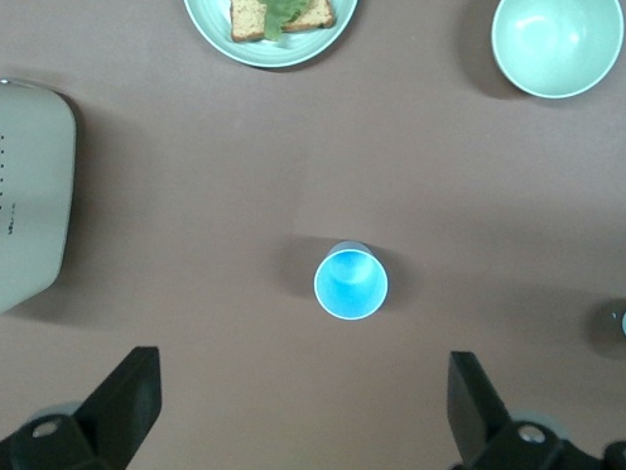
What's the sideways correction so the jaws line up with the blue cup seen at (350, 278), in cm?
It comes to 3 centimeters to the right.

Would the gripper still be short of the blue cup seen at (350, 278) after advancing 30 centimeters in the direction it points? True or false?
true

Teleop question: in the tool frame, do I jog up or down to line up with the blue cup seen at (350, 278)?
It's down in the gripper's frame.

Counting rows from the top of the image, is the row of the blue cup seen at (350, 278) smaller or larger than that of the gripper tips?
The row number is smaller for the blue cup seen at (350, 278).

